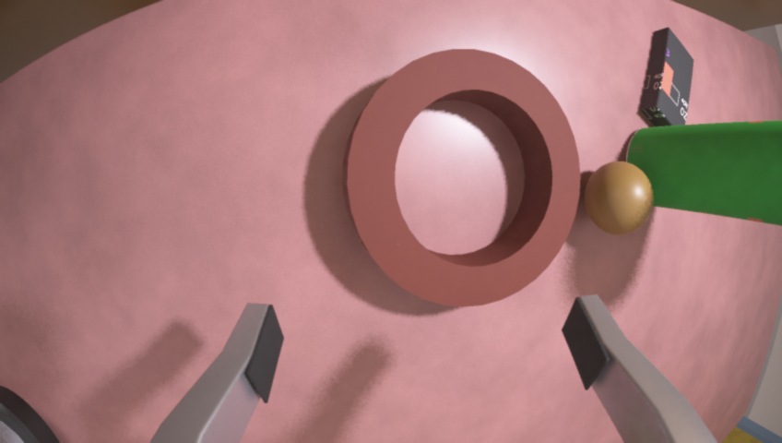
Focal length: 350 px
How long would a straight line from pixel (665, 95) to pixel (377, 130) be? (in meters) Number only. 0.202
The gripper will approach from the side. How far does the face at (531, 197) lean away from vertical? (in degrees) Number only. 0
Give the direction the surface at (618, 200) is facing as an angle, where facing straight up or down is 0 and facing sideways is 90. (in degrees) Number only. 51
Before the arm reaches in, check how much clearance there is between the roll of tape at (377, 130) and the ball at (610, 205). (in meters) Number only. 0.015
